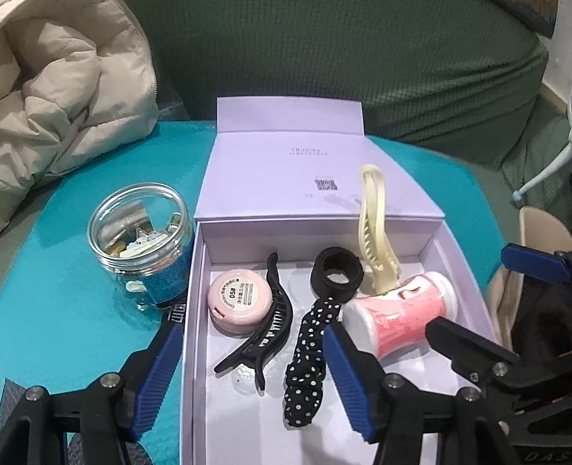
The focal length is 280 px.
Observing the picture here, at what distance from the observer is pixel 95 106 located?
27.6 cm

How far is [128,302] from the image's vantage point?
0.657 ft

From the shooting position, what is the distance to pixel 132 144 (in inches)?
13.40

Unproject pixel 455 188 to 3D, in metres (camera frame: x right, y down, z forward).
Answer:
(0.246, -0.068, 0.345)

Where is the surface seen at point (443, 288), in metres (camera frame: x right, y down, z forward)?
(0.113, 0.037, 0.173)

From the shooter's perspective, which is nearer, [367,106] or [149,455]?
[149,455]

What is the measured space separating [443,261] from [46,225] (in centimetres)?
42.1

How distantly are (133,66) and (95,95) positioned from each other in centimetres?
6.3

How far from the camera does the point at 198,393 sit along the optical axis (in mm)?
147

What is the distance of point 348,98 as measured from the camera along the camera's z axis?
385 mm

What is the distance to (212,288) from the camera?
0.627ft

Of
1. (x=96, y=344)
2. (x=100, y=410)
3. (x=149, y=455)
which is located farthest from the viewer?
(x=96, y=344)

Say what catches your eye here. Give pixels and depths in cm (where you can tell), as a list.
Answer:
- green sofa (352, 43): 32.1 cm
- pink bottle (397, 318): 16.3 cm
- teal mat (36, 300): 18.3 cm
- pink round compact (240, 304): 18.6 cm
- black ring tie (337, 277)
- open lavender box (197, 367): 15.3 cm

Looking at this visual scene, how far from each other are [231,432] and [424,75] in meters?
0.495

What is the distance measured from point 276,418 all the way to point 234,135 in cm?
31.1

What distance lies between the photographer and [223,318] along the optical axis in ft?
0.592

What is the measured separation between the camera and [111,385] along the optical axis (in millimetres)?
61

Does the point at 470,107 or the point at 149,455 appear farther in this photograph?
the point at 470,107
